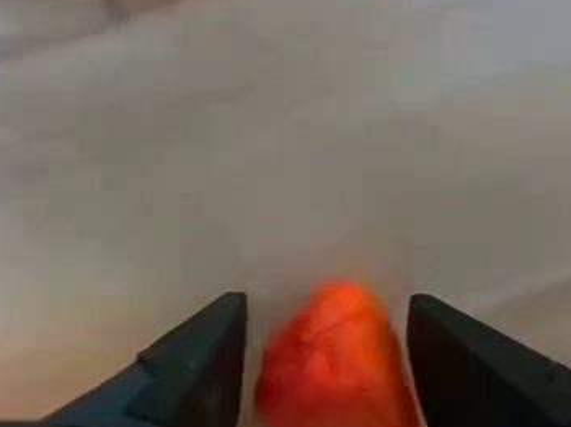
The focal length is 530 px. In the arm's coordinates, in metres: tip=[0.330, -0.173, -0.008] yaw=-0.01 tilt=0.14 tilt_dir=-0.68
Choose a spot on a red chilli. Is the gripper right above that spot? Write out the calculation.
Red chilli: at (331, 403)
Spot straight below the gripper: (336, 320)
Offset right in the image: about -0.004 m
Offset up in the image: about -0.007 m
Image right, in the arm's axes = (cos(yaw), sin(yaw)) = (cos(-0.01), sin(-0.01)) = (1.000, -0.010)
Image up, in the arm's axes = (-sin(yaw), cos(yaw)) = (0.010, 1.000)
Move = offset right * image right + offset up * image up = -0.004 * (1.000, -0.010) + (-0.007) * (0.010, 1.000) = (-0.004, -0.007) m
New position = tip + move = (0.330, -0.173) + (-0.004, -0.007) = (0.326, -0.180) m
Distance to move = sqrt((-0.004)^2 + (-0.007)^2) = 0.008 m
Lined up (within 0.02 m)? 0.008 < 0.02, so yes
